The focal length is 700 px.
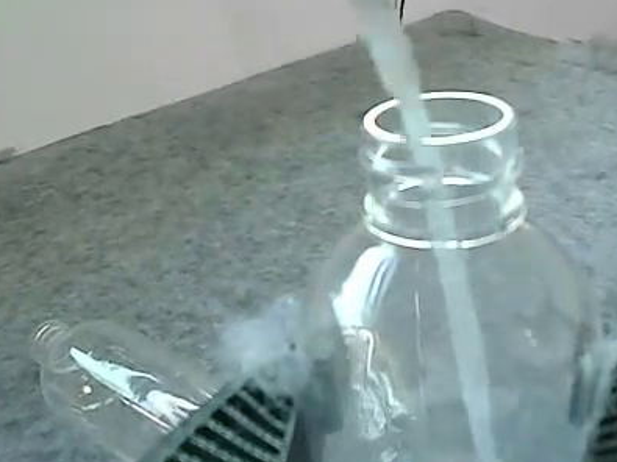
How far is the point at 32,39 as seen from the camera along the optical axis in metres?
0.46

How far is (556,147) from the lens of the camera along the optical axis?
468 mm

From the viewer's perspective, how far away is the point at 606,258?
0.36 m

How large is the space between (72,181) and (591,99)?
15.00 inches

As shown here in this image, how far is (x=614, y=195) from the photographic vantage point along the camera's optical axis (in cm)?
41.1

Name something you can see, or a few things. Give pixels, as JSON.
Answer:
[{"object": "upright clear bottle", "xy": [436, 312]}]

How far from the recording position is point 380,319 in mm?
113

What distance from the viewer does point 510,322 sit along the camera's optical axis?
0.358ft

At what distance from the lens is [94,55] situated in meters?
0.49

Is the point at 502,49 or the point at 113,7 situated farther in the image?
the point at 502,49

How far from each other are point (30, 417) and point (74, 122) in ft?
0.86

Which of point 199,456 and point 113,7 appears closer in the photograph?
point 199,456

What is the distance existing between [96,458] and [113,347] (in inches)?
2.46

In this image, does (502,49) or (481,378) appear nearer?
(481,378)

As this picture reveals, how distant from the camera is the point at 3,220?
1.401 feet

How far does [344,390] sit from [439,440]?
0.71 inches

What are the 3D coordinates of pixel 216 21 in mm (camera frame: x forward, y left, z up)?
(541, 68, 158)

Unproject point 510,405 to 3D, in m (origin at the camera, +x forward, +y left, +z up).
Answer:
(0.111, -0.032, -0.028)
